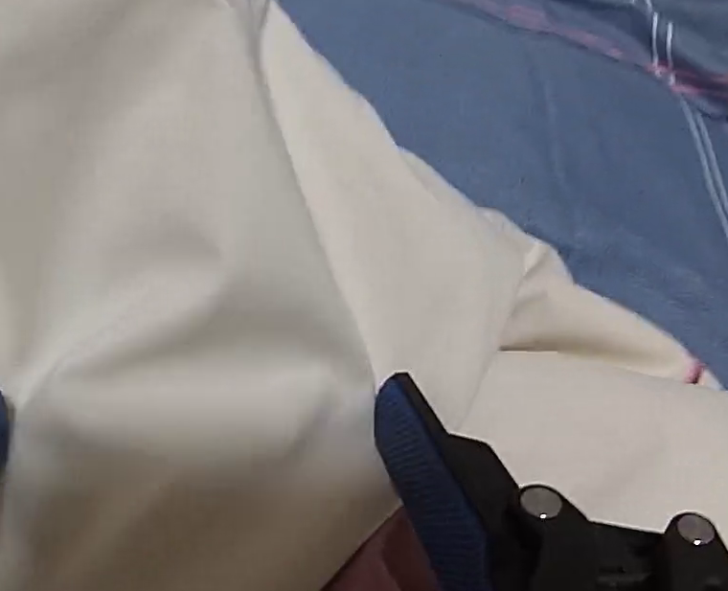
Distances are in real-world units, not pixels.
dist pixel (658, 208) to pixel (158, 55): 29.7 cm
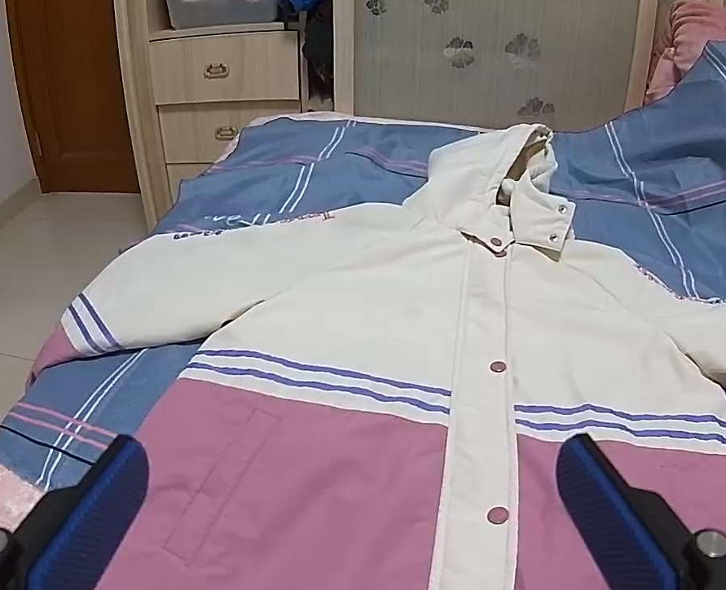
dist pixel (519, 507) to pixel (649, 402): 18.9 cm
